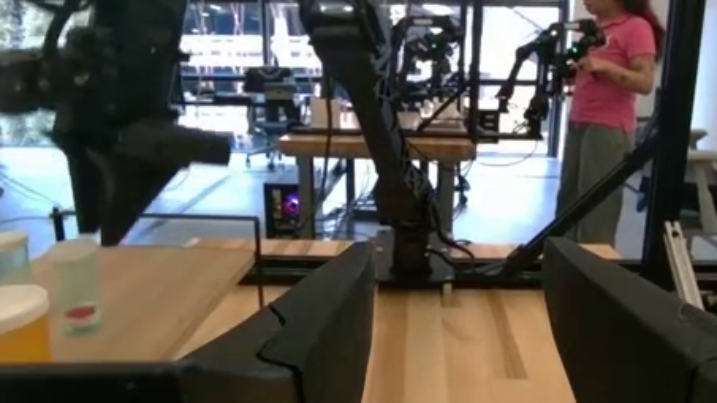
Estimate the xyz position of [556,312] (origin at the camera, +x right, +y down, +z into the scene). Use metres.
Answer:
(0.038, 0.021, 0.095)

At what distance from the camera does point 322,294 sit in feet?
0.264

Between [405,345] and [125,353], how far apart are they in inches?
13.51

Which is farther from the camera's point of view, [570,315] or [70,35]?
[70,35]

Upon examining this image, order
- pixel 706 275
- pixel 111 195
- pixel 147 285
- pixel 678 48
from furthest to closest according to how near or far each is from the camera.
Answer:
pixel 706 275, pixel 678 48, pixel 147 285, pixel 111 195

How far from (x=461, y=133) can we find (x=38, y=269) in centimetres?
180.0

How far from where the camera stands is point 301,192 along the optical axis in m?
2.170

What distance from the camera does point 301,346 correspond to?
6.5 centimetres

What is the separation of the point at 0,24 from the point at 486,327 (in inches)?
174.69

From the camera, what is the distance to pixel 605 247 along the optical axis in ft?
2.861

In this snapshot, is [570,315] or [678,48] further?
[678,48]

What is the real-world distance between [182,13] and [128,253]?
258mm

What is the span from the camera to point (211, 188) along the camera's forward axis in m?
3.798

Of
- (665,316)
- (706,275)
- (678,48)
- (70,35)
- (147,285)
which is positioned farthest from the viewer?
(706,275)

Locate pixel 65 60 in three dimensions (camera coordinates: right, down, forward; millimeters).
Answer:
(-171, -83, 314)

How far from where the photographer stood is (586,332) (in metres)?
0.083

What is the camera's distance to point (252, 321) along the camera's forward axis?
7.3 centimetres

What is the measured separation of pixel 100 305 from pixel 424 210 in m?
0.442

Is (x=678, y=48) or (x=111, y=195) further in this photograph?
(x=678, y=48)

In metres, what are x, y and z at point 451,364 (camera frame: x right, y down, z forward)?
(0.106, 0.182, 0.575)

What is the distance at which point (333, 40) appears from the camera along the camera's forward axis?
0.549 metres

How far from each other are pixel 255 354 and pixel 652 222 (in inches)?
30.54

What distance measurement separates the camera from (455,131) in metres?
2.127
